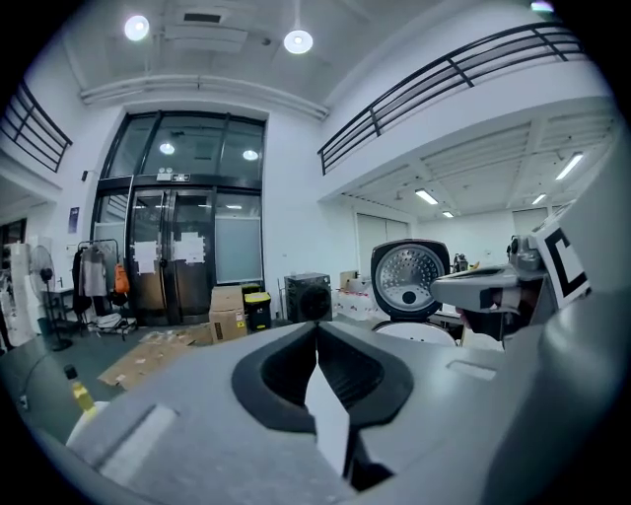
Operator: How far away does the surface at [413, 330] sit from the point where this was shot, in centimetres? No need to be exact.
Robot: Roughly 39 centimetres
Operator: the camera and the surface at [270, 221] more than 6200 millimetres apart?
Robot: No
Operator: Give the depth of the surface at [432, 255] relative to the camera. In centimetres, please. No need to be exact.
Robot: Roughly 40 centimetres
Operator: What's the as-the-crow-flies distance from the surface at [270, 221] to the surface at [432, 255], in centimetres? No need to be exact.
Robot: Roughly 267 centimetres
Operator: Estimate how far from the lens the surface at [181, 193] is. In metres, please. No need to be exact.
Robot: Roughly 2.08 metres
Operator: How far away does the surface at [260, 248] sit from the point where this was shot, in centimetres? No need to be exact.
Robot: Roughly 289 centimetres
